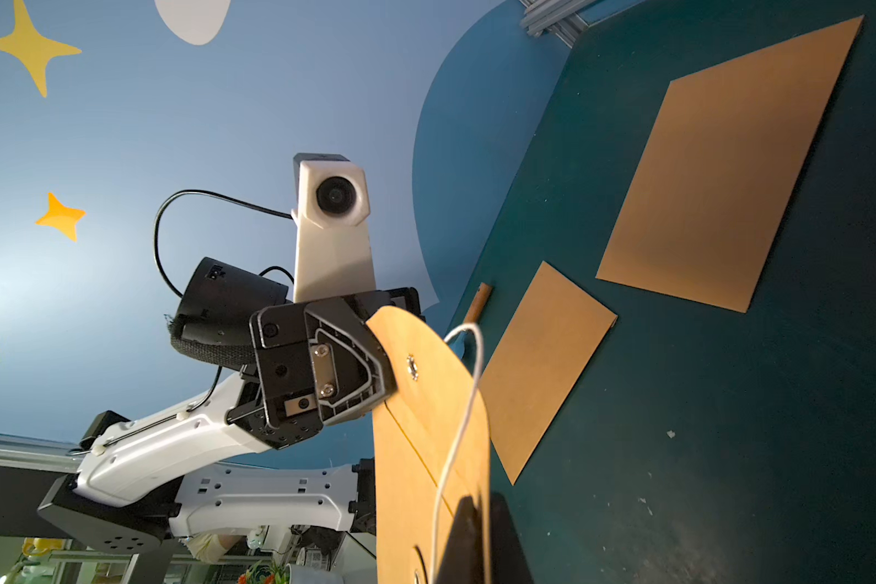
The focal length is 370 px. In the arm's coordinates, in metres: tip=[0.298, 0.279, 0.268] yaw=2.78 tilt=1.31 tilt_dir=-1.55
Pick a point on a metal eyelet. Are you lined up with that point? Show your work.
Metal eyelet: pixel (413, 367)
Spot straight below the gripper: (845, 573)
Error right in the image: about -0.039 m
Error up in the image: about 0.059 m
Image right, in the arm's axes = (cos(yaw), sin(yaw)) = (cos(2.78), sin(2.78)) = (-0.935, 0.354)
Image up, in the arm's axes = (-sin(yaw), cos(yaw)) = (-0.354, -0.935)
Move = error right * image right + error up * image up = -0.039 * (-0.935, 0.354) + 0.059 * (-0.354, -0.935) = (0.016, -0.069) m
Target = tip + move = (0.298, 0.279) + (0.016, -0.069) = (0.314, 0.210) m
Length of the move = sqrt(0.016^2 + (-0.069)^2) = 0.071 m
Lined up (within 0.02 m)? 0.071 >= 0.02, so no
